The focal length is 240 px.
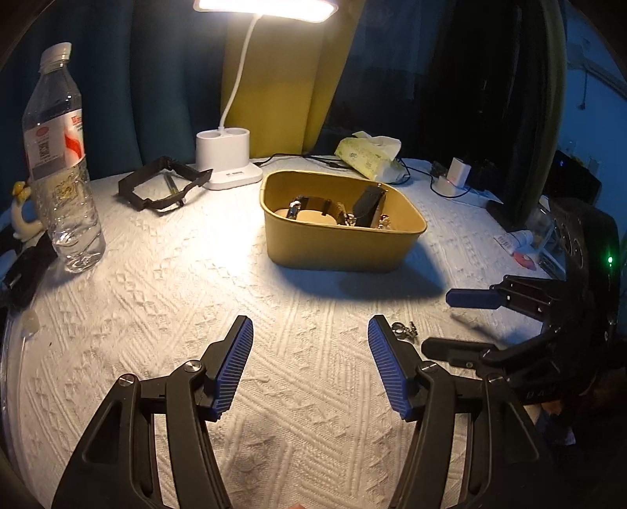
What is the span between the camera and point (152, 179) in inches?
12.64

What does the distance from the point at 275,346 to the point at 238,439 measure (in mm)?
72

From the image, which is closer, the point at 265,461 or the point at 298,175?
the point at 265,461

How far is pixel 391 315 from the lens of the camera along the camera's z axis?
19.7 centimetres

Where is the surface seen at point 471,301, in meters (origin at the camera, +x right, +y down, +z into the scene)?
(0.146, 0.042, 0.182)

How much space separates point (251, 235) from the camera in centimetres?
25.3

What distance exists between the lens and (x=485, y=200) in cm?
44.6

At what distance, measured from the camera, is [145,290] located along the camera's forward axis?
16.9cm

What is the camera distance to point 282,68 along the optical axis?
1.053 feet

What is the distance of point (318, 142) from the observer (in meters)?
0.509

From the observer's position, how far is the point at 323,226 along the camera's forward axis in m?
0.185

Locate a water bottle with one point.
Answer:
(59, 165)

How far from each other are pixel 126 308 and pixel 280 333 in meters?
0.130

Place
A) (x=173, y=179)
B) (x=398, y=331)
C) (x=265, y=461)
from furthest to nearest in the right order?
(x=173, y=179), (x=398, y=331), (x=265, y=461)

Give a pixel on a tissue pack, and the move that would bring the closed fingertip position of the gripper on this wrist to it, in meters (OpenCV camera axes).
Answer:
(368, 157), offset (0.104, -0.210, 0.265)

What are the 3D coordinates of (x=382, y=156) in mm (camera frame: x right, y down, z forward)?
(130, -181, 399)

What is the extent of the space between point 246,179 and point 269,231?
17.7cm

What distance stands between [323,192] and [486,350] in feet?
0.790

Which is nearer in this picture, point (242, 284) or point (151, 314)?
point (151, 314)

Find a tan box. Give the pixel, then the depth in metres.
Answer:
(345, 239), 0.198 metres
